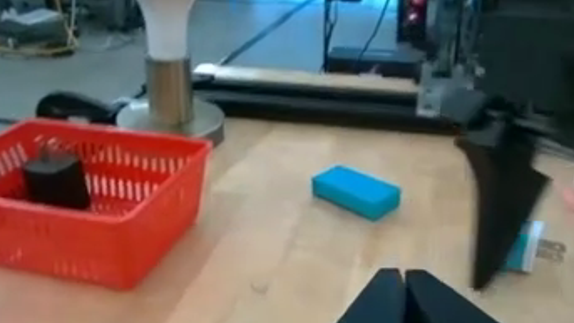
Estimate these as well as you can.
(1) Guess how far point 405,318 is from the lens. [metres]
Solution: 0.082 m
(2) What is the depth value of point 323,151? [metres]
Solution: 0.500 m
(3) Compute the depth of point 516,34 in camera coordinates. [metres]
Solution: 0.197 m
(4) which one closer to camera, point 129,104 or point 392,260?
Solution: Point 392,260
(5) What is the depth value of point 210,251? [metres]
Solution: 0.360 m
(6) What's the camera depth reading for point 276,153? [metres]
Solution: 0.498 m
